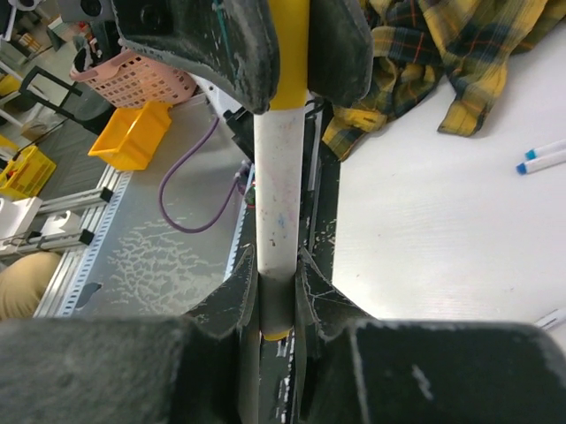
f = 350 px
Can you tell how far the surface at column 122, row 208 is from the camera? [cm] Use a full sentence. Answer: The surface at column 122, row 208 has a depth from the camera of 73.5 cm.
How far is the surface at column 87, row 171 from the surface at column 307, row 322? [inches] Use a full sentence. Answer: Between the surface at column 87, row 171 and the surface at column 307, row 322, the distance is 123.7 in.
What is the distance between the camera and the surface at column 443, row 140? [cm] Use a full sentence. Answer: Seen from the camera, the surface at column 443, row 140 lies at a depth of 46.0 cm.
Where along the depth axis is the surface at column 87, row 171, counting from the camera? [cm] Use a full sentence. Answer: Along the camera's viewing axis, the surface at column 87, row 171 is 276.4 cm out.
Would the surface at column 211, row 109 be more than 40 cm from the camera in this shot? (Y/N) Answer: Y
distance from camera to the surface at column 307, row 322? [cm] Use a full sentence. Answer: The surface at column 307, row 322 appears at a camera distance of 7.4 cm.
